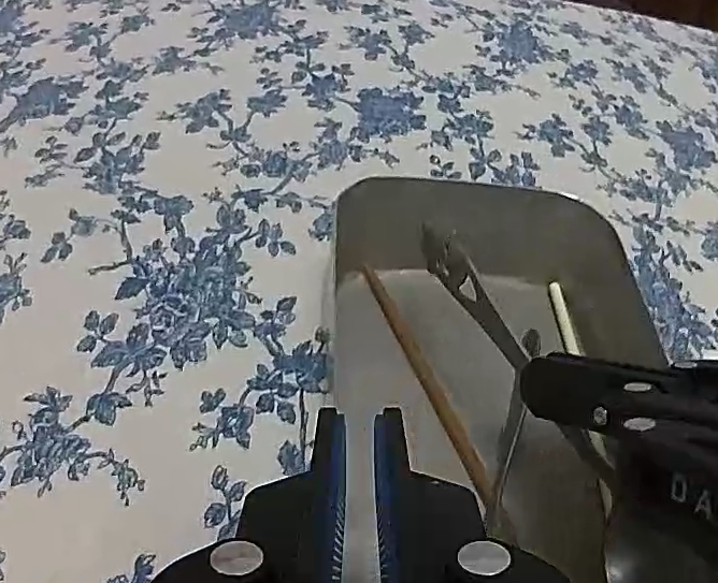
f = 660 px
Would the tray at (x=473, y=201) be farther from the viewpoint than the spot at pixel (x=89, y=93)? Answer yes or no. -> No
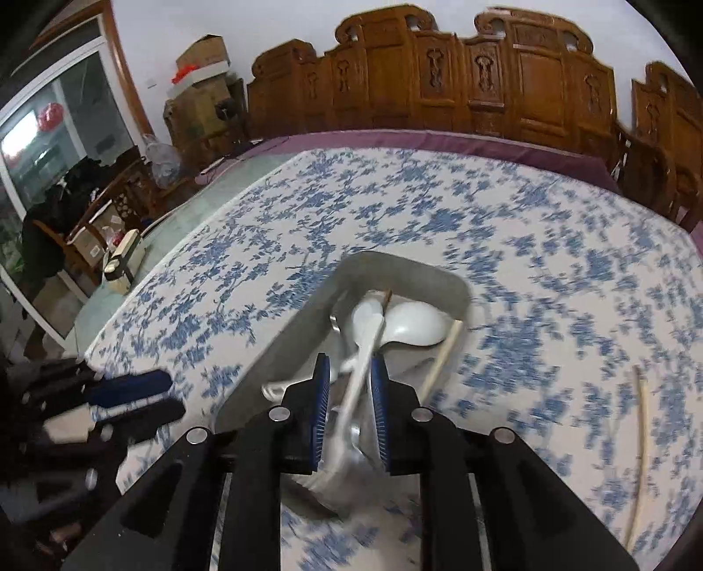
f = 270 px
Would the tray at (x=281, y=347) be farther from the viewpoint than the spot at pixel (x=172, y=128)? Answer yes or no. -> No
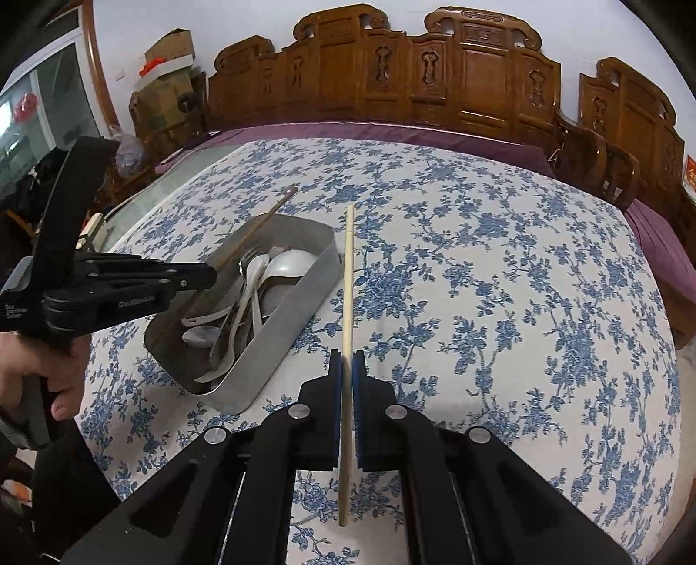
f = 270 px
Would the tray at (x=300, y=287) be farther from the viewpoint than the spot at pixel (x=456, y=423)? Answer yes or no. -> Yes
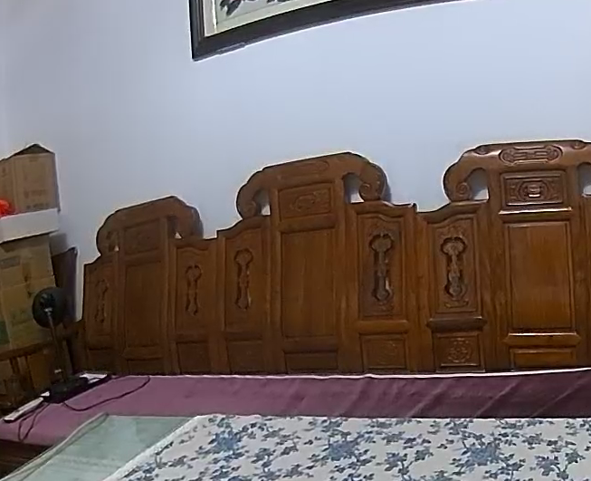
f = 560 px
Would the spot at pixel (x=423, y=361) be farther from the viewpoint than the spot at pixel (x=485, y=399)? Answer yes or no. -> Yes
